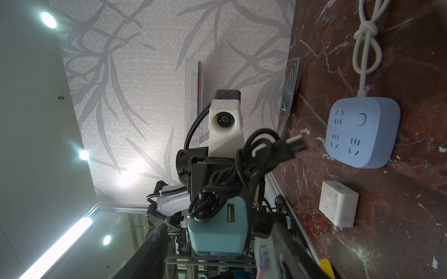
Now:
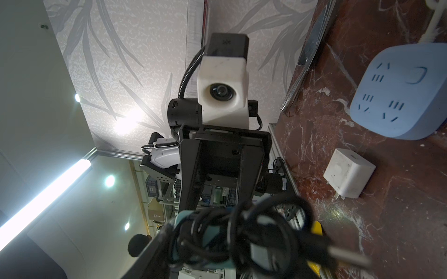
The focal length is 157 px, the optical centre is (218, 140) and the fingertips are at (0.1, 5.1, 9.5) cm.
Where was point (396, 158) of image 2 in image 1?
[371, 185]
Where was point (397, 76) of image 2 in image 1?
[349, 120]
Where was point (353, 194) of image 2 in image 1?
[348, 223]
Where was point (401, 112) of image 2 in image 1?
[359, 147]
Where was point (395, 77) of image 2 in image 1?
[348, 121]
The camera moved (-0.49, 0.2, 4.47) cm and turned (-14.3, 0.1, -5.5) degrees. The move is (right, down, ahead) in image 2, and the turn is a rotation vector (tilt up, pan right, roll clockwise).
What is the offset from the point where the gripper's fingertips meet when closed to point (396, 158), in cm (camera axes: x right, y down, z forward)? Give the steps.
Same point in image 1: (371, 185)
Lens distortion: small
With the camera's turn undone = (371, 185) rotated by (14.3, -0.1, 5.5) degrees = (360, 158)
Disparity in x = 360 − 396 = -36 px
Pixels from centre = 360 − 218 = 142 px
Depth = (focal length × move right − pixels from centre × move ahead) ÷ disparity = (157 × (-0.49) − 142 × 4.47) ÷ (-36) = (-76.93 − 634.74) ÷ (-36) = -711.67 ÷ (-36) = 19.8 cm
Right of the camera ≈ 22.5 cm
Down from the camera ≈ 2.1 cm
Offset = (right, down, depth) − fingertips = (22.5, 2.1, 19.8) − (0.1, 5.1, 9.5) = (22.4, -3.0, 10.3) cm
Between the fingers? no
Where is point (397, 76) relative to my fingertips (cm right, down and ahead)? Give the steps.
Same point in image 1: (349, 120)
Lens distortion: small
With the camera's turn undone = (349, 120) rotated by (14.3, -0.1, 5.5) degrees = (359, 92)
Disparity in x = 359 − 397 = -38 px
Pixels from centre = 359 − 218 = 141 px
Depth = (focal length × move right − pixels from centre × move ahead) ÷ disparity = (157 × (-0.49) − 141 × 4.47) ÷ (-38) = (-76.93 − 630.27) ÷ (-38) = -707.2 ÷ (-38) = 18.6 cm
Right of the camera ≈ 21.2 cm
Down from the camera ≈ -7.1 cm
Offset = (right, down, depth) − fingertips = (21.2, -7.1, 18.6) − (0.1, 5.1, 9.5) = (21.1, -12.2, 9.1) cm
Between the fingers? no
